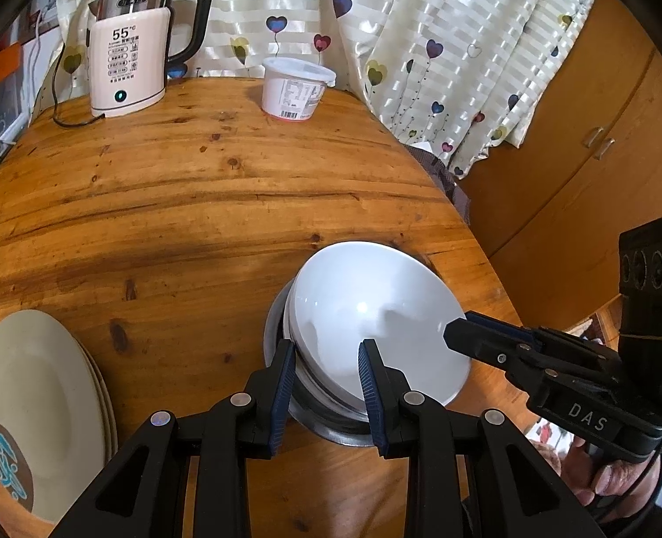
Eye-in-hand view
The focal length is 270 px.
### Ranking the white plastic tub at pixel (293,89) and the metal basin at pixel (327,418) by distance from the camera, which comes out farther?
The white plastic tub

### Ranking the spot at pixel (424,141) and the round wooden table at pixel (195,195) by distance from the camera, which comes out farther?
The spot at pixel (424,141)

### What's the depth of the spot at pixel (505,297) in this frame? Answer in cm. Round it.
Roughly 32 cm

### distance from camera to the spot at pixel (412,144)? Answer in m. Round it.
Roughly 0.89 m

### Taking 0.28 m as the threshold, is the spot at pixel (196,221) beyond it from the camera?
No

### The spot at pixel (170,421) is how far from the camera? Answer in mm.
Roughly 61 mm

